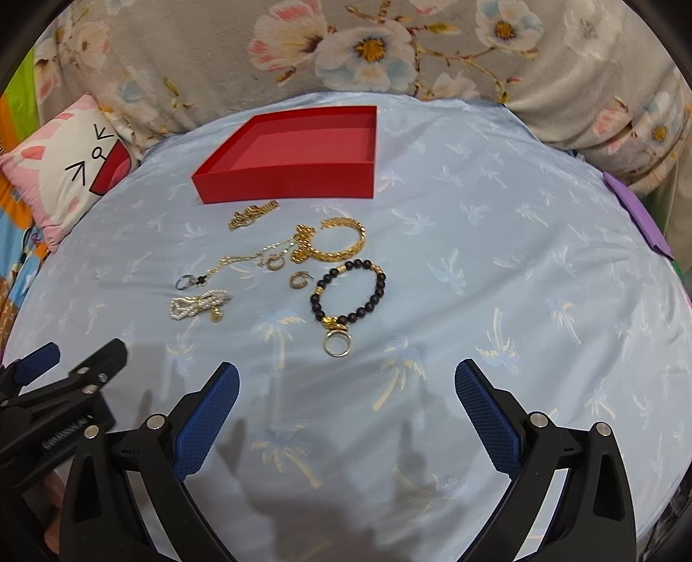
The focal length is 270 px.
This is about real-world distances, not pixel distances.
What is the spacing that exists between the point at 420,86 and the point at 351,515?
73.9 cm

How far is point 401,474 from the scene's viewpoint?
0.458 feet

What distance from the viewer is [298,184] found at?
0.30m

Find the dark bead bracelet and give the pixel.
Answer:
[348, 296]

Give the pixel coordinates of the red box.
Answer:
(286, 160)

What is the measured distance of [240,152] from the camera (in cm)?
40.4

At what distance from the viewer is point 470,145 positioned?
39.4cm

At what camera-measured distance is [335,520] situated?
0.400 feet

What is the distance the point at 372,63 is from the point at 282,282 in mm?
544

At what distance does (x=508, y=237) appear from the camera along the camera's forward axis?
0.26 meters

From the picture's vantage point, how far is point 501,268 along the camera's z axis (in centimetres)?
23.6

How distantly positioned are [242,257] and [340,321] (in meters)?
0.13

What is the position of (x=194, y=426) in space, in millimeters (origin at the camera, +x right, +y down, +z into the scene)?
(-49, 44, 68)

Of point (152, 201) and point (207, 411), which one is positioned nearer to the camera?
point (207, 411)

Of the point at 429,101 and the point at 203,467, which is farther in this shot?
the point at 429,101

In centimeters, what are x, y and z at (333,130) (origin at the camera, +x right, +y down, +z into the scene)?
(-2.7, -30.4, 44.3)

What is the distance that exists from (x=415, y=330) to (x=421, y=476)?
109 mm

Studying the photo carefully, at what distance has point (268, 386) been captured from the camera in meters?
0.18

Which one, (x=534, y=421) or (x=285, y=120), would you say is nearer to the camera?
(x=534, y=421)
